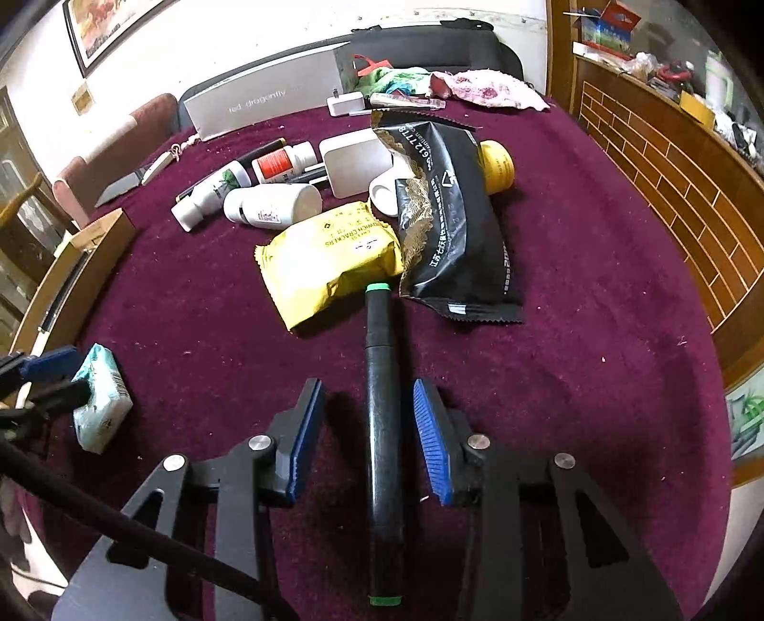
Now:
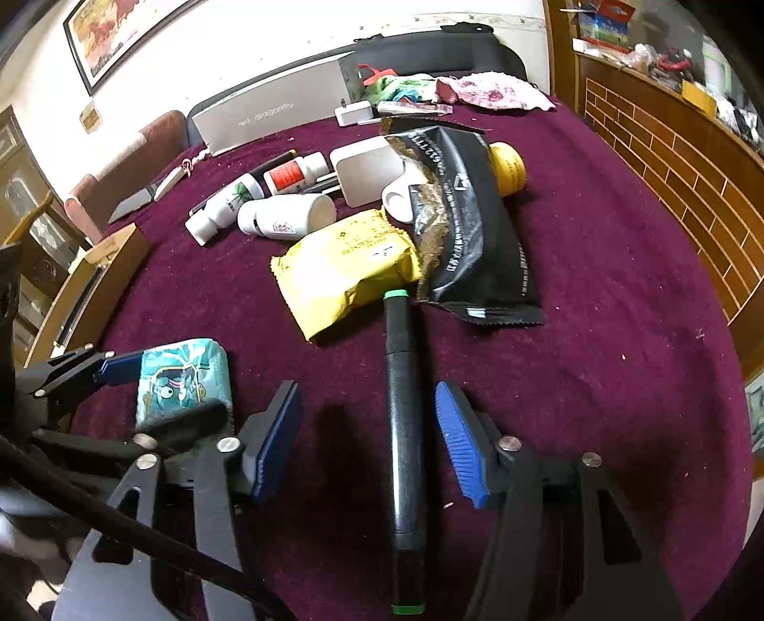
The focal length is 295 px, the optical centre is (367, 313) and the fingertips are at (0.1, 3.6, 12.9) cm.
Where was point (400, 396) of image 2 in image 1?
[379, 390]
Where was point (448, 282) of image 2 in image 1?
[430, 277]
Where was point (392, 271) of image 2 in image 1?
[375, 264]
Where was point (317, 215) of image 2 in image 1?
[302, 205]
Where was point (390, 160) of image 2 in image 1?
[378, 153]
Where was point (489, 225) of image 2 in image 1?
[474, 222]
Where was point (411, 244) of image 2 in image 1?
[395, 238]
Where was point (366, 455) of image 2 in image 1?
[342, 447]
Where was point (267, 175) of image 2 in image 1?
[255, 162]
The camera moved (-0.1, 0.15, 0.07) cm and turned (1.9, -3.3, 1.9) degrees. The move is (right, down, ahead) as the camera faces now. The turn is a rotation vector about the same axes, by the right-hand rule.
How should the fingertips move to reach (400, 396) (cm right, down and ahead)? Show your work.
In image 1: (379, 390)
Lens distortion: small
With the camera's turn undone = (379, 390) rotated by (-1.9, 3.3, -1.9) degrees = (399, 400)
Shift in y = 400 - 396 = 4 px, too small to triangulate
Depth ≈ 11.5 cm
Right of the camera = (x - centre x) · depth / focal length = (400 - 367) · 11.5 / 295 = 1.3 cm
Down from the camera = (y - centre y) · depth / focal length = (396 - 313) · 11.5 / 295 = 3.2 cm
From the fingertips = (right, down, depth) - fingertips = (1.3, 3.2, 11.5) - (0.1, 3.6, 12.9) = (1.2, -0.4, -1.4) cm
Between the fingers? yes
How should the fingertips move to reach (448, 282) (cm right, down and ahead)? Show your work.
In image 1: (430, 277)
Lens distortion: small
With the camera's turn undone = (430, 277) rotated by (-1.9, 3.3, -1.9) degrees = (447, 284)
Shift in y = 284 - 282 = 2 px, too small to triangulate
Depth ≈ 11.9 cm
Right of the camera = (x - centre x) · depth / focal length = (448 - 367) · 11.9 / 295 = 3.3 cm
Down from the camera = (y - centre y) · depth / focal length = (282 - 313) · 11.9 / 295 = -1.3 cm
From the fingertips = (right, down, depth) - fingertips = (3.3, -1.3, 11.9) - (0.1, 3.6, 12.9) = (3.2, -4.9, -1.0) cm
Between the fingers? no
